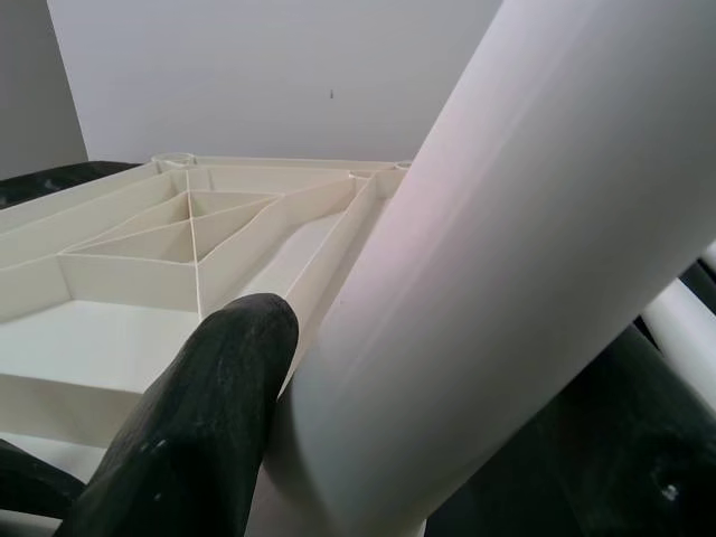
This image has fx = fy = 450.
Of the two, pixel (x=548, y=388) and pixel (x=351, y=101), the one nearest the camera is pixel (x=548, y=388).
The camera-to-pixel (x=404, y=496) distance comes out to 6.9 centimeters.
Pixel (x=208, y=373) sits 6.2 centimeters from the camera.
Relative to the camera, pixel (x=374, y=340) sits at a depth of 6.3 centimeters.
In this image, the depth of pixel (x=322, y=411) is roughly 6.8 centimeters.
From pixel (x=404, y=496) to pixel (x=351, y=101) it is 54.7 centimeters.
